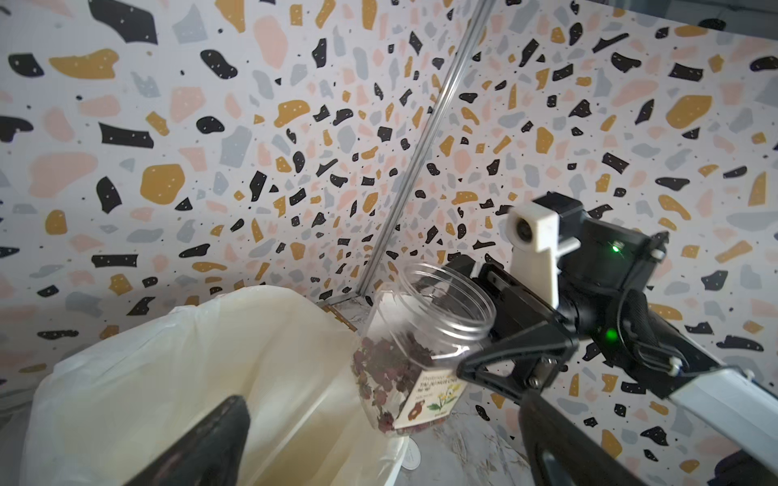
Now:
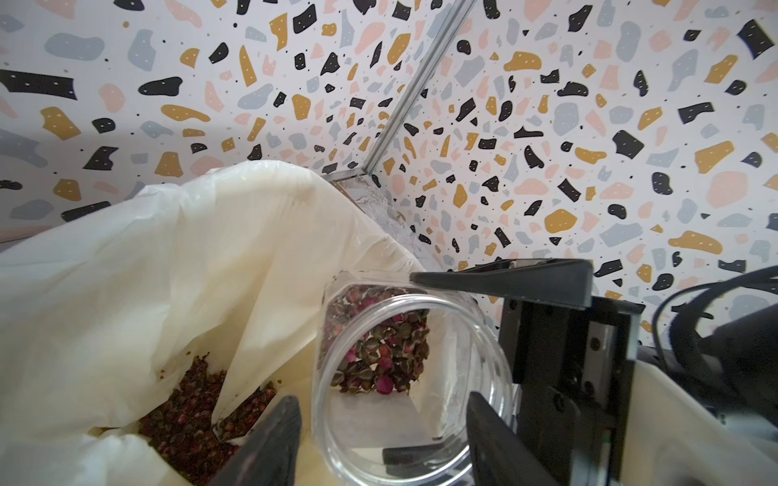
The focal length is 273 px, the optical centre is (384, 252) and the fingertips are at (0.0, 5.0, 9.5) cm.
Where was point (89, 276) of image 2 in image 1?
[127, 366]
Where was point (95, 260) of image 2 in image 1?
[133, 355]
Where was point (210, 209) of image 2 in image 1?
[214, 321]
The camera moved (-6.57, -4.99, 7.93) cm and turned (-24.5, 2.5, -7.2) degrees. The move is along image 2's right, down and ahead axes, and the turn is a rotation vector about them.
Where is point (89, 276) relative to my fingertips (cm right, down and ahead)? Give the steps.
Same point in image 1: (127, 366)
Lens distortion: small, but non-square pixels can throw off triangulation
Estimated depth ≈ 14.1 cm
Right of the camera = (x − centre x) × depth / focal length = (89 − 384) × 14.1 / 273 = -15.2 cm
Down from the camera = (y − centre y) × depth / focal length = (276 − 252) × 14.1 / 273 = 1.2 cm
Offset = (right, down, depth) − fingertips = (-15.2, 1.2, 14.1) − (0.0, 5.0, 9.5) = (-15.2, -3.8, 4.6) cm
Would closing now pinch that exact spot? no
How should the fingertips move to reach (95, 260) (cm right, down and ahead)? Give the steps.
Same point in image 1: (133, 355)
Lens distortion: small, but non-square pixels can throw off triangulation
Estimated depth ≈ 14.4 cm
Right of the camera = (x − centre x) × depth / focal length = (95 − 384) × 14.4 / 273 = -15.2 cm
Down from the camera = (y − centre y) × depth / focal length = (260 − 252) × 14.4 / 273 = 0.4 cm
Offset = (right, down, depth) − fingertips = (-15.2, 0.4, 14.4) − (0.0, 5.0, 9.5) = (-15.2, -4.6, 4.9) cm
Would closing now pinch that exact spot? no
